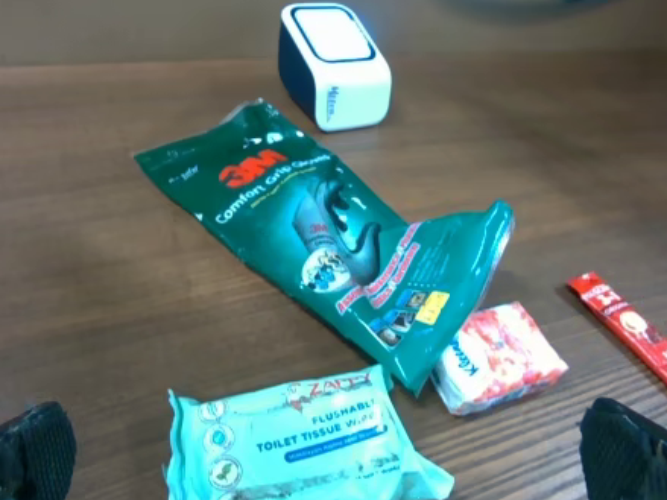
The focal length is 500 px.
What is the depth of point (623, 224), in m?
0.451
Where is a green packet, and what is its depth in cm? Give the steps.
Pixel: (295, 455)
Opposite edges: (167, 469), (408, 439)
Apparent span = √((408 − 167)² + (469 − 439)²) = 243 px
Actual span ≈ 10.9 cm
Depth = focal length × actual span / apparent span = 500 × 10.9 / 243 = 22.4 cm
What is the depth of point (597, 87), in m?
0.707
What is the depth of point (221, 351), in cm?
29.2
